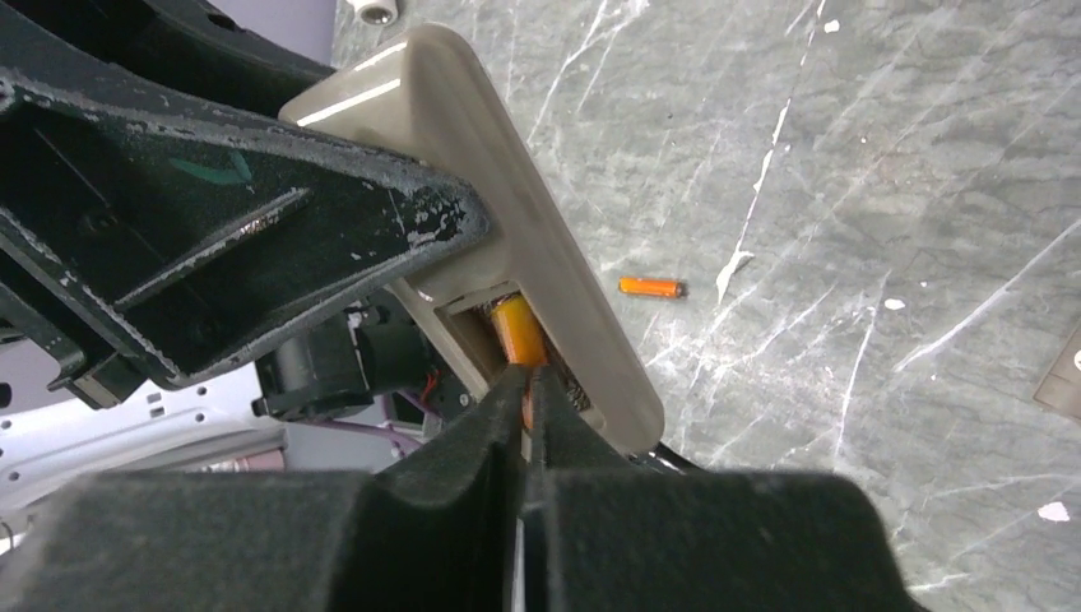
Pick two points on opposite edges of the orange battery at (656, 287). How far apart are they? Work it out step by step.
Real size ≈ 4.3 cm
Edges: (618, 285), (683, 289)
Apparent size = sqrt((683 - 618)^2 + (289 - 285)^2) = 65 px
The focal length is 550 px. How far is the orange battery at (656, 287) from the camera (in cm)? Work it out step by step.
Depth = focal length * real size / apparent size = 550 * 4.3 / 65 = 36.4 cm
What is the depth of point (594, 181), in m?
0.380
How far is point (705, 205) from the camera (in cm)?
32.8
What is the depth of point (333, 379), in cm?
40.6
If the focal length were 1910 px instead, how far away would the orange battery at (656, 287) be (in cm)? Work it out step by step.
Depth = focal length * real size / apparent size = 1910 * 4.3 / 65 = 126.4 cm
